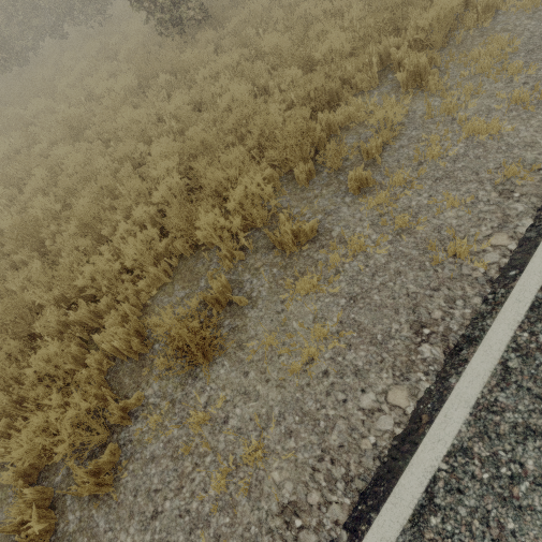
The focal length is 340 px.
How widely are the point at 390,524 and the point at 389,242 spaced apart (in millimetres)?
2770

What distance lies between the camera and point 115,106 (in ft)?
29.0

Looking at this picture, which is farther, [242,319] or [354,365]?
[242,319]

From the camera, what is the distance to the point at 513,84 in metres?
5.07

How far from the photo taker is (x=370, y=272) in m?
3.84

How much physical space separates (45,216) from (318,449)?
6805mm

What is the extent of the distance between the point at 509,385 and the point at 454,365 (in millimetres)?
399

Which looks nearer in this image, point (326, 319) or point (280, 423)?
point (280, 423)

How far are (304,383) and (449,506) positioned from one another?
57.1 inches

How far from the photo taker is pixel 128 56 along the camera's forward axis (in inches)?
470

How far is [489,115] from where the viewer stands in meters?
4.82

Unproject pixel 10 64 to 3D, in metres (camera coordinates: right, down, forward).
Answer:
(-10.47, -8.21, 14.32)

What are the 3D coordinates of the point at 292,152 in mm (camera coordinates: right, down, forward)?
(313, -1707, 5156)

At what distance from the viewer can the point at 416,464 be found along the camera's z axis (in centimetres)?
246

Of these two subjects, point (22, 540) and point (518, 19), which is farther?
point (518, 19)

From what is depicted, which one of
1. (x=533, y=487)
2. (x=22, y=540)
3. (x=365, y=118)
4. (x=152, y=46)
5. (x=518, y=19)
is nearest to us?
(x=533, y=487)

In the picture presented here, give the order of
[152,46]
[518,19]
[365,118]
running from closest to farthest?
[365,118], [518,19], [152,46]

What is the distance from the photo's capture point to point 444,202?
4.13 meters

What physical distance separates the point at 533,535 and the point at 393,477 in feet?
2.77

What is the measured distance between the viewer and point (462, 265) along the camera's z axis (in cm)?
353

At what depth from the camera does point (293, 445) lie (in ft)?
9.66

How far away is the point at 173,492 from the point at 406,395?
7.45 feet

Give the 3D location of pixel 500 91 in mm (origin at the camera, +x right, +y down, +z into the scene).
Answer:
(3162, -2447, 4922)
